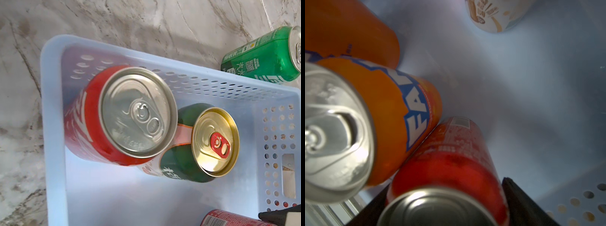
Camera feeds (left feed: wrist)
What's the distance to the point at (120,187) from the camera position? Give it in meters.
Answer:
The camera is 0.246m from the point at (120,187).
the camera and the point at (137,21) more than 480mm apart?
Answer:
No
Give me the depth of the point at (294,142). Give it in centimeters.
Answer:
Its depth is about 29.9cm.
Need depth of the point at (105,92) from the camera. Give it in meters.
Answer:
It's 0.140m away.
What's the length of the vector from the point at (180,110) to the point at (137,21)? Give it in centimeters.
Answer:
My estimate is 14.7cm.
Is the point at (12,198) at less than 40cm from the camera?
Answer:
Yes
